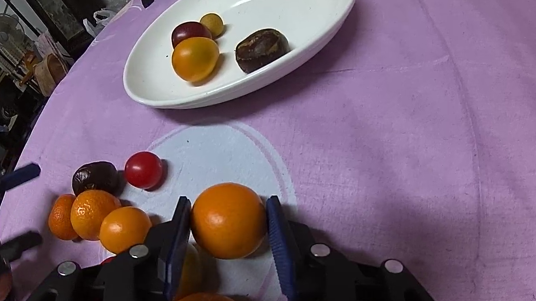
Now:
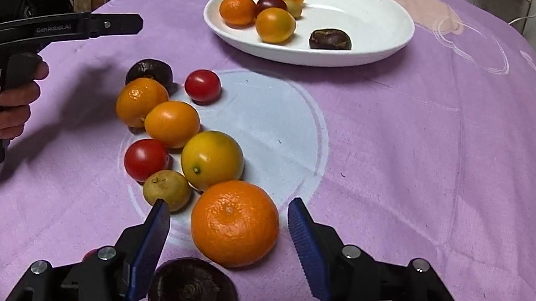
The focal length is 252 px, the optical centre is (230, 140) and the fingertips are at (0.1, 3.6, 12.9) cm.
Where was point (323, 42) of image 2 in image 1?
[251, 57]
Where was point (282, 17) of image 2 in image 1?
[197, 47]
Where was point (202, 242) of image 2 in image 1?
out of view
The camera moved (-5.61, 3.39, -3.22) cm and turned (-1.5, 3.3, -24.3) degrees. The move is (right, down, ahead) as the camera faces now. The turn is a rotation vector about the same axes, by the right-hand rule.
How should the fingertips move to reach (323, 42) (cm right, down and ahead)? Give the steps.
Match in image 1: (251, 57)
Lens distortion: too large to triangulate
Depth by eye ≈ 20.5 cm
Right of the camera ≈ 8.4 cm
Down from the camera ≈ -8.8 cm
From the fingertips = (right, down, depth) − fingertips = (8.4, -8.8, 20.5) − (0.1, 3.6, 12.9) = (8.3, -12.4, 7.6) cm
Would the fingertips close on that exact spot? no
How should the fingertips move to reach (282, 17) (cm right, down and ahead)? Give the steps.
Match in image 1: (197, 47)
Lens distortion: too large to triangulate
Depth by eye ≈ 22.5 cm
Right of the camera ≈ 5.2 cm
Down from the camera ≈ -12.1 cm
From the fingertips = (right, down, depth) − fingertips = (5.2, -12.1, 22.5) − (0.1, 3.6, 12.9) = (5.1, -15.7, 9.6) cm
Would the fingertips close on that exact spot? no
